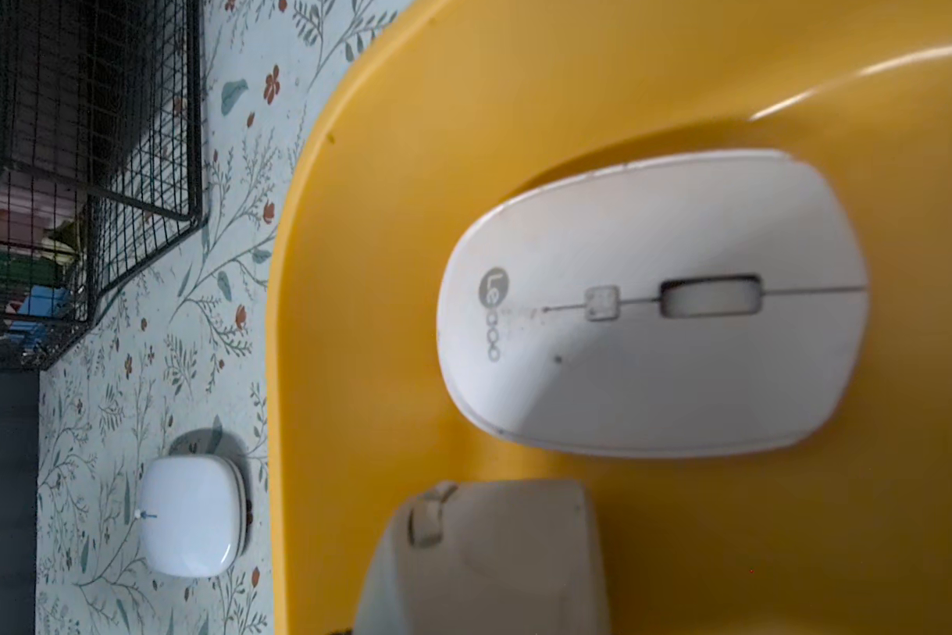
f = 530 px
est. length of the logo mouse at x=650, y=310: 8.7 centimetres
the pale mouse at x=493, y=618 to the logo mouse at x=650, y=310 dist: 6.0 centimetres
depth at the pale mouse at x=493, y=618: 7.1 centimetres
depth reading for the logo mouse at x=650, y=310: 10.1 centimetres
